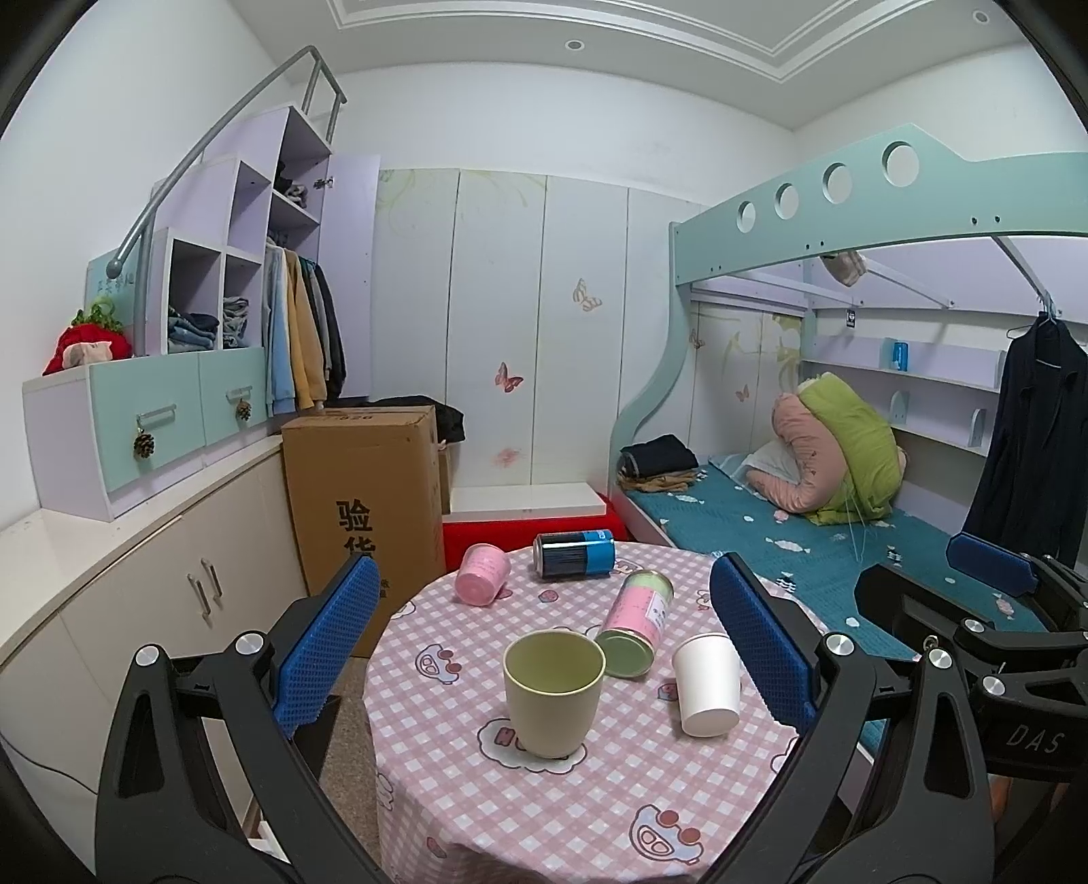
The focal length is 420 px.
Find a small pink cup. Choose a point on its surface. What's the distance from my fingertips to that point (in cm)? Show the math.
Where the fingertips would meet: pixel (544, 547), depth ≈ 13.1 cm
Small pink cup: pixel (481, 575), depth ≈ 50.7 cm
Forward = object depth - fingertip depth = 50.7 - 13.1 = 37.6 cm
Right of the fingertips ≈ -8.0 cm
Down from the fingertips ≈ 13.9 cm
Distance = √(forward² + right² + down²) = √(37.6² + (-8.0)² + 13.9²) = 40.9 cm
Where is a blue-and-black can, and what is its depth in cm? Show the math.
Location: (575, 555)
Opposite edges: (533, 558), (615, 553)
Size in the image = √((615 - 533)² + (558 - 553)²) = 82 px
True size ≈ 11.8 cm
Distance from the camera = focal length × true size / size in the image = 420 × 11.8 / 82 = 60.4 cm
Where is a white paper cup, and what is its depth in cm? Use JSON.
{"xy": [708, 684], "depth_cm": 30.4}
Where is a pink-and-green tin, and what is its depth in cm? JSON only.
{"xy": [636, 623], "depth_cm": 38.7}
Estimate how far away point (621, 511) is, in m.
1.840
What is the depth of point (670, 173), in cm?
175.9
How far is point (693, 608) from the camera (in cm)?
50.5
